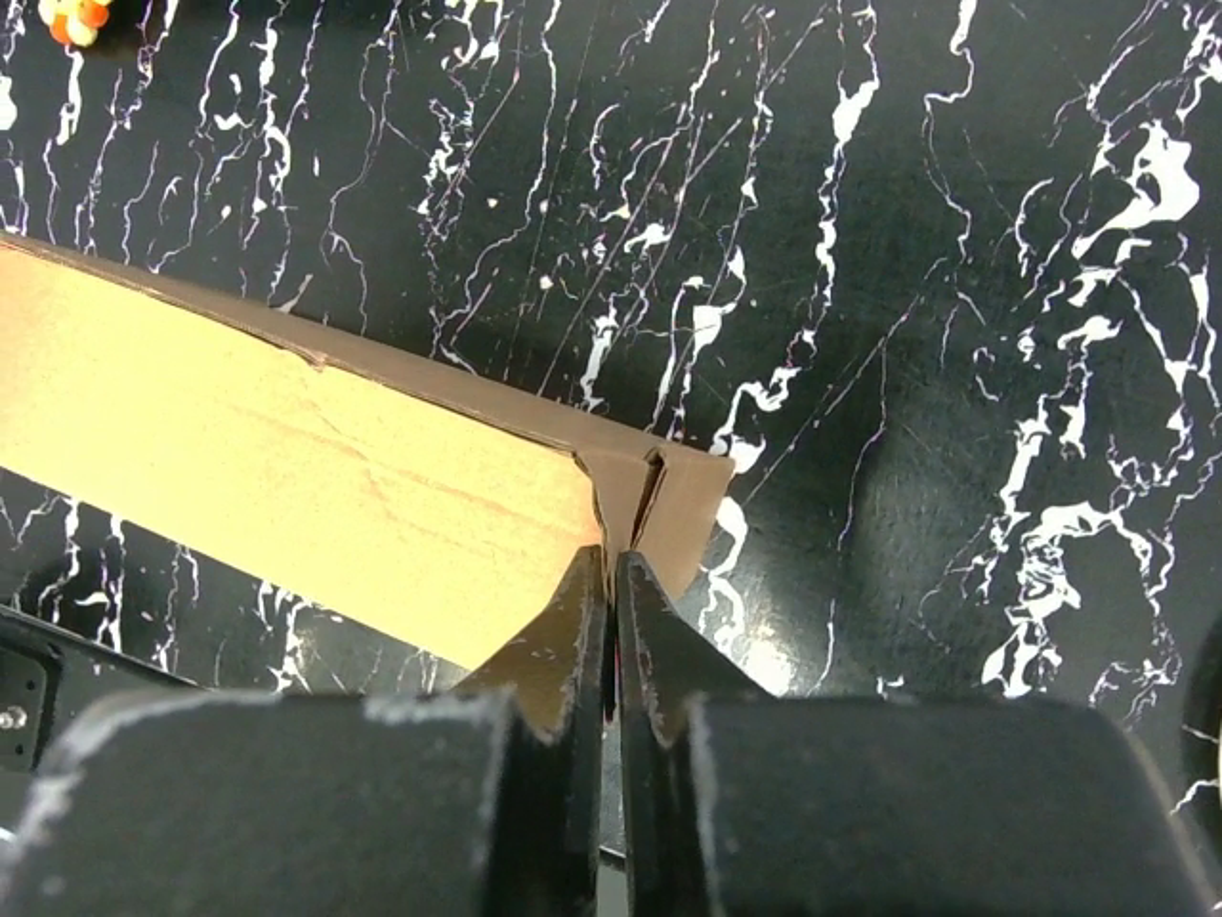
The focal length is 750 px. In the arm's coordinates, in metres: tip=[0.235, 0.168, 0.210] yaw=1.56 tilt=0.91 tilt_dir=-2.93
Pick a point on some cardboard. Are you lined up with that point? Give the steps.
Cardboard: at (417, 495)
Where the gripper would land if lowered vertically: (731, 514)
Error right in the image ≈ -0.050 m
Error up in the image ≈ 0.012 m
Image right, in the arm's axes = (cos(yaw), sin(yaw)) = (cos(1.56), sin(1.56)) = (0.011, 1.000)
Image up, in the arm's axes = (-sin(yaw), cos(yaw)) = (-1.000, 0.011)
Move = error right × image right + error up × image up = -0.050 × (0.011, 1.000) + 0.012 × (-1.000, 0.011) = (-0.013, -0.050) m
Goal = tip + move = (0.235, 0.168) + (-0.013, -0.050) = (0.222, 0.118) m
Distance to move = √((-0.013)² + (-0.050)²) = 0.052 m
Lined up (within 0.02 m)? 0.052 ≥ 0.02, so no
